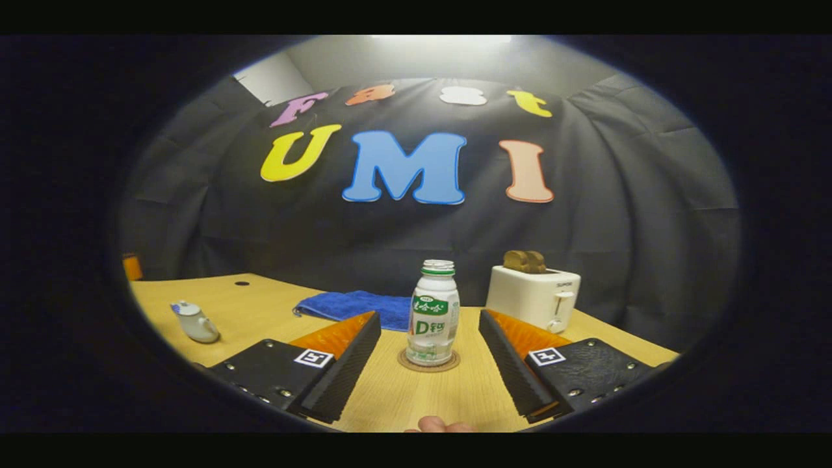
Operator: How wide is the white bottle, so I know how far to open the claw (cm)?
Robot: 6.0 centimetres or so.
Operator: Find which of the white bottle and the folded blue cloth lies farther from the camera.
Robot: Probably the folded blue cloth.
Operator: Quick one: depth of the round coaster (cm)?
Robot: About 21.9 centimetres.
